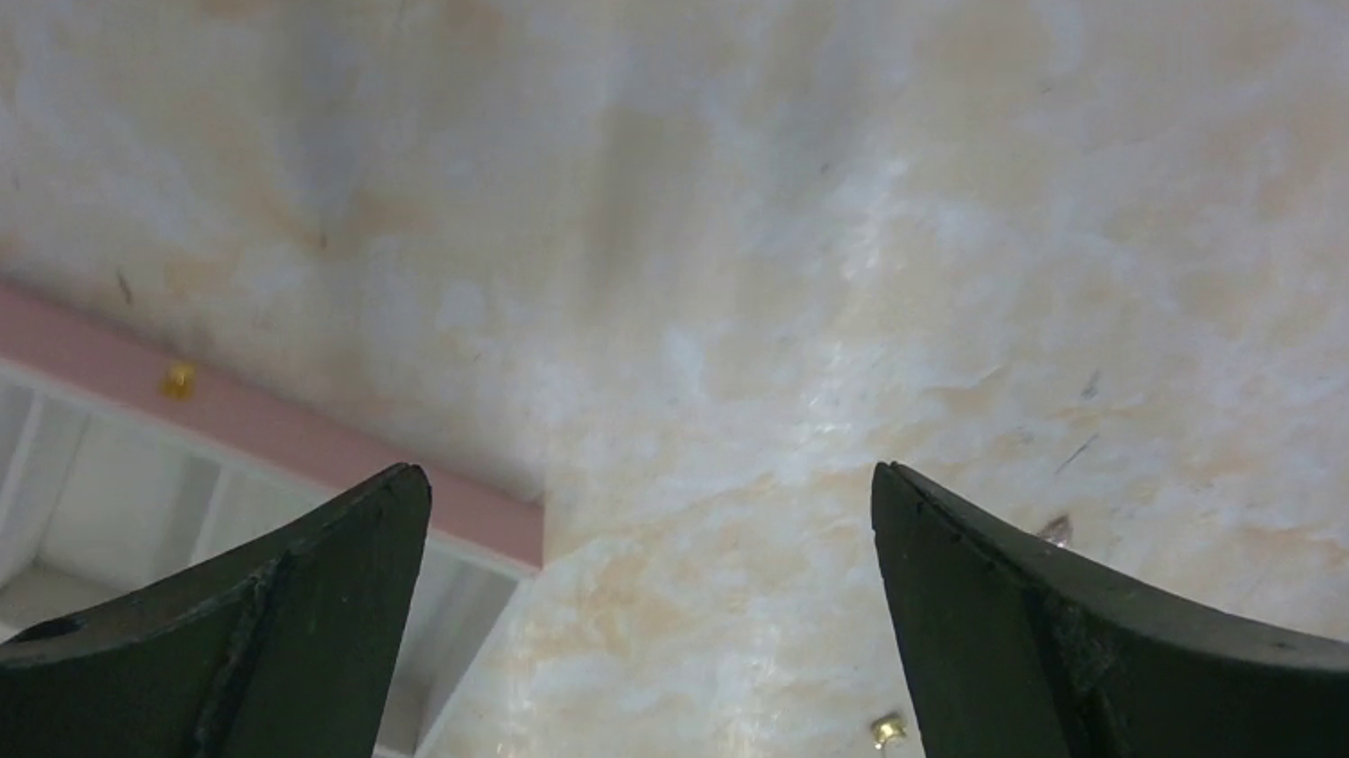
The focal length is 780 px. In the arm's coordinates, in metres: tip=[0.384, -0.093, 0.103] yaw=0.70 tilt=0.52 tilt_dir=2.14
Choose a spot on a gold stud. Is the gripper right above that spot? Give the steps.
Gold stud: at (181, 371)
Going straight down, the gripper lands at: (624, 342)
Error right in the image ~ -0.120 m
Error up in the image ~ -0.002 m
Image right, in the arm's axes = (cos(yaw), sin(yaw)) = (cos(0.70), sin(0.70)) = (0.765, 0.644)
Image up, in the arm's axes = (-sin(yaw), cos(yaw)) = (-0.644, 0.765)
Move = error right * image right + error up * image up = -0.120 * (0.765, 0.644) + (-0.002) * (-0.644, 0.765) = (-0.091, -0.079) m
Goal = tip + move = (0.384, -0.093) + (-0.091, -0.079) = (0.293, -0.172) m
Length of the move = sqrt((-0.091)**2 + (-0.079)**2) = 0.121 m
Lined up (within 0.02 m)? 0.121 >= 0.02, so no
